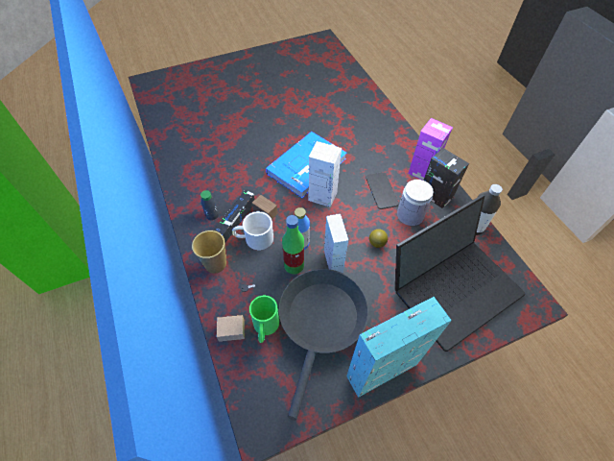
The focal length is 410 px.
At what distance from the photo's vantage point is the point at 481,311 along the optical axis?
1.123 metres

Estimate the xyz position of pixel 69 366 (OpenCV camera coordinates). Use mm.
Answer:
(-1090, 623, 1875)

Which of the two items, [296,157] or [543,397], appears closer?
[296,157]

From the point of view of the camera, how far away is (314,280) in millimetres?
1171

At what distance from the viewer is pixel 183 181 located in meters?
1.398

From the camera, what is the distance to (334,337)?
1089mm

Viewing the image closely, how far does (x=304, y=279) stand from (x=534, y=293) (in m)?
0.660

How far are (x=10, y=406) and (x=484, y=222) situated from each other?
206.4 centimetres

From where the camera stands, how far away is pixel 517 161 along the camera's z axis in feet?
8.540

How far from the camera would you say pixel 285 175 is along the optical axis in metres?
1.377

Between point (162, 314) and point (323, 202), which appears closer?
point (162, 314)

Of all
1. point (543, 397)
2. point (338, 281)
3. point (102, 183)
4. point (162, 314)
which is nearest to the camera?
point (102, 183)

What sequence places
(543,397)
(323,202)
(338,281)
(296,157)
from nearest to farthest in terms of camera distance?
(338,281) → (323,202) → (296,157) → (543,397)

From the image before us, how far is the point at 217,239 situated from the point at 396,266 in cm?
50.8

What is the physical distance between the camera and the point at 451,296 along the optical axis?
114.8cm

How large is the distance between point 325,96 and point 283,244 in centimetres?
82.0

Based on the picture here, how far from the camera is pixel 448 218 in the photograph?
108.3 centimetres

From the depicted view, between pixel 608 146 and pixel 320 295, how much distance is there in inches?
67.08

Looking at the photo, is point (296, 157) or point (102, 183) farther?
point (296, 157)

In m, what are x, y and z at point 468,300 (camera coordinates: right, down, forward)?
(0.452, 0.195, 1.142)

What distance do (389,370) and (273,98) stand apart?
1.162 metres

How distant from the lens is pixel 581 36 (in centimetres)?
203.3

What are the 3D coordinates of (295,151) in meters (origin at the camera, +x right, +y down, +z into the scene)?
(-0.042, -0.279, 1.441)
